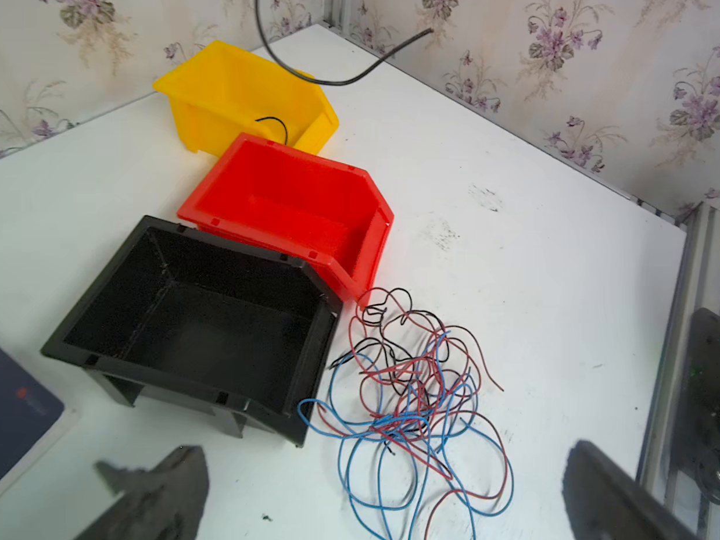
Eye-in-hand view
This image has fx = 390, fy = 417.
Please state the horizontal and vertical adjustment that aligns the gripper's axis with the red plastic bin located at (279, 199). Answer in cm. In the gripper frame, pointing the fingers straight at the red plastic bin located at (279, 199) calls for a shift of 12.3 cm to the left and 7.7 cm down.
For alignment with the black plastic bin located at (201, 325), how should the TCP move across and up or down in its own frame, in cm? The in-plane displacement from the gripper axis to the black plastic bin located at (201, 325) amounts to 16.8 cm to the left and 13.9 cm down.
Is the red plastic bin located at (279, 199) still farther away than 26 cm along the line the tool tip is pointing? Yes.
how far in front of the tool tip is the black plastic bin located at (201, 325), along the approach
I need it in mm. Around 224 mm forward.
